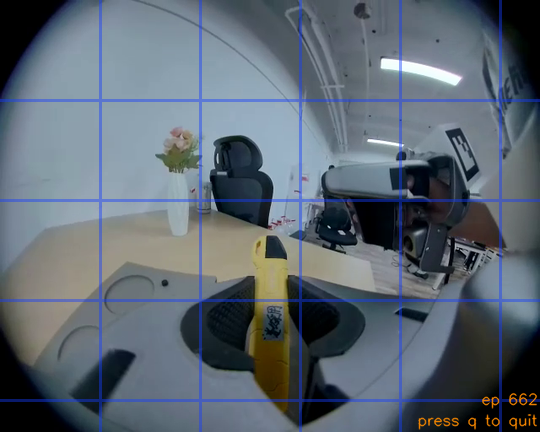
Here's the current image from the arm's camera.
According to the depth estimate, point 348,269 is 297 mm from the camera.
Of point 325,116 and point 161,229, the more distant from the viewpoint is point 325,116.
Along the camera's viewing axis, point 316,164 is 2959 mm out.
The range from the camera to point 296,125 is 1763 mm.
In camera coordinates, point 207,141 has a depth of 785 mm.
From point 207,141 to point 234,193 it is 495 mm.
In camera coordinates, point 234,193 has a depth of 663 mm.
